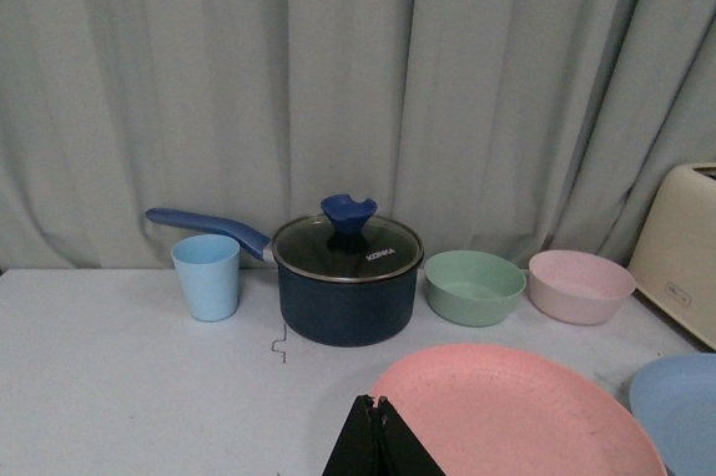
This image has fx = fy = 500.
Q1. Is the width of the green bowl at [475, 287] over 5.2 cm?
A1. Yes

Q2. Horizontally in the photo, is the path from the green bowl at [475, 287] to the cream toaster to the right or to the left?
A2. Right

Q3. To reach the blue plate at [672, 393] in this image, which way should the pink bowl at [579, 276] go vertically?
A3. Down

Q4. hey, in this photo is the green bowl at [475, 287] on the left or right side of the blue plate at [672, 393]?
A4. Left

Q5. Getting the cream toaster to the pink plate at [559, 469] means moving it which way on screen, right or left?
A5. Left

